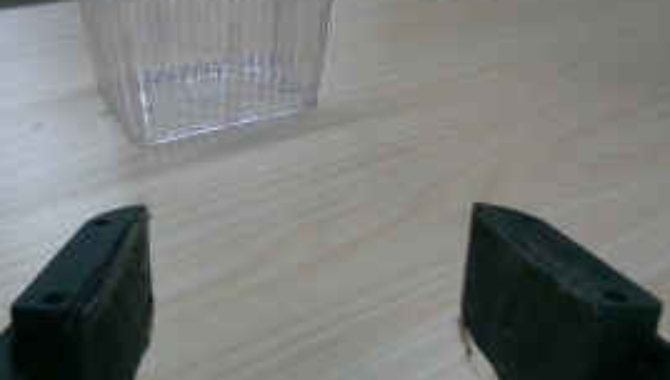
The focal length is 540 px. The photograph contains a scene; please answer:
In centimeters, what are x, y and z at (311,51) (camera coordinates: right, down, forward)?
(-1.2, -6.6, 26.2)

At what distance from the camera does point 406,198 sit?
0.732 ft

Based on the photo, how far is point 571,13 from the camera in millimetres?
459

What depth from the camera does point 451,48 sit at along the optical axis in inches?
14.63

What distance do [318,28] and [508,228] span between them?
18.8 centimetres

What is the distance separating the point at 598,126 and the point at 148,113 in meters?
0.222

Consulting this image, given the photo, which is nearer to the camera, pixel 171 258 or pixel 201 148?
pixel 171 258

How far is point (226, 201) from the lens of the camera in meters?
0.210

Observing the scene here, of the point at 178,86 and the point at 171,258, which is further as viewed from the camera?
the point at 178,86

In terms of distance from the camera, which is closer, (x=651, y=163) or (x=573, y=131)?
(x=651, y=163)

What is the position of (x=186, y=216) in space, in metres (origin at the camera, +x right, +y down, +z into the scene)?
(-0.056, 0.010, 0.200)

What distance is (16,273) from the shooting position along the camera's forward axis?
0.166 metres

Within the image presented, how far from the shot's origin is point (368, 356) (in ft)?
0.512

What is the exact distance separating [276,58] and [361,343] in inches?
5.72

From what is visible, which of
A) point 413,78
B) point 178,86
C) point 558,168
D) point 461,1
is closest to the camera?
point 178,86

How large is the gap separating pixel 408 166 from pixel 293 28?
81 mm

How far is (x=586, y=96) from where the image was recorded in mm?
323

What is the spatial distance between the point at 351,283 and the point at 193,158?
3.81 inches

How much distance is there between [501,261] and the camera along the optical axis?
0.297 feet

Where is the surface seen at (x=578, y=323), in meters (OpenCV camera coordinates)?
(0.031, 0.017, 0.073)

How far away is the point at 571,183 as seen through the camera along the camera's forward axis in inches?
9.62

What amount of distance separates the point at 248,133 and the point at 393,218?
8.6 centimetres

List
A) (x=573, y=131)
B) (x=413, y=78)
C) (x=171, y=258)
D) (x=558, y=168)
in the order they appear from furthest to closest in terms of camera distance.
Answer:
(x=413, y=78) → (x=573, y=131) → (x=558, y=168) → (x=171, y=258)
